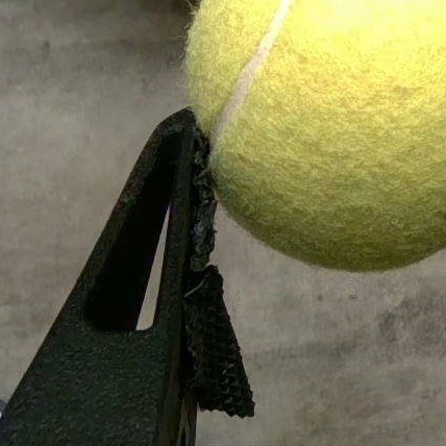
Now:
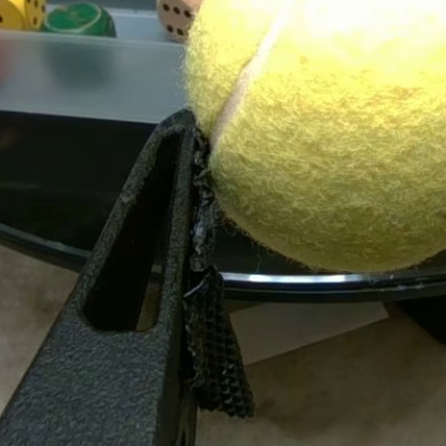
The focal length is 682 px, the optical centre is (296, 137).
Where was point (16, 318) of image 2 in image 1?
out of view
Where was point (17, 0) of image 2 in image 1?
out of view
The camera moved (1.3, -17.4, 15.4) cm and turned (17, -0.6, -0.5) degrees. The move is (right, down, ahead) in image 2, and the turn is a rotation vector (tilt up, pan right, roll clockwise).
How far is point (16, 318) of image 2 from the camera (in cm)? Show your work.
Match in image 1: out of view, so can't triangulate
Estimated depth ~ 85.6 cm
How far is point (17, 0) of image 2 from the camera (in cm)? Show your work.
Match in image 1: out of view, so can't triangulate
Estimated depth ~ 55.4 cm
